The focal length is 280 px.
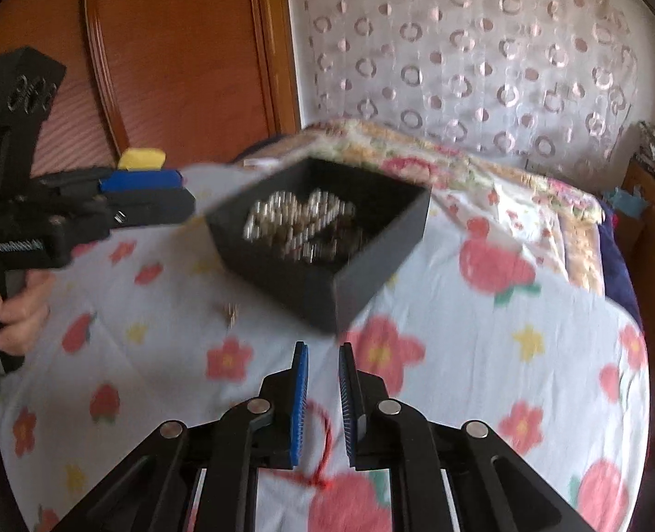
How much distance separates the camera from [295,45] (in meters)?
1.701

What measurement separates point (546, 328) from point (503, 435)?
9.7 centimetres

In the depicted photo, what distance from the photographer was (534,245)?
0.616m

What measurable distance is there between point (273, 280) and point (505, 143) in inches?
76.45

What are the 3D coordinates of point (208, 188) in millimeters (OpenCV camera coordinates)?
(-165, -110, 361)

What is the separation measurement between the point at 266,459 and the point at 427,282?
18.3 cm

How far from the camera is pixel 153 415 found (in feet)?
0.466

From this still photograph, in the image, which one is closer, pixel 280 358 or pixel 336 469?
pixel 336 469

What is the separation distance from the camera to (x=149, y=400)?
0.150 m

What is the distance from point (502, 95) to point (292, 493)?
1.996 m

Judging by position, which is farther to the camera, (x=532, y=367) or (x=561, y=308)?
(x=561, y=308)

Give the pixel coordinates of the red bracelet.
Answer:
(323, 450)

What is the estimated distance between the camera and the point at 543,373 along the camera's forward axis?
145 millimetres

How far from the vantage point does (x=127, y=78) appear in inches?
21.89

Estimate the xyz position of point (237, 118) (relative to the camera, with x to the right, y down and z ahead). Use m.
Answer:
(-0.370, -0.620, 1.027)

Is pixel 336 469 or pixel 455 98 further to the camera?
pixel 455 98

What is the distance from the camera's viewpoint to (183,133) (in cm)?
84.1

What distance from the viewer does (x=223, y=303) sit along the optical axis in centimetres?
20.9
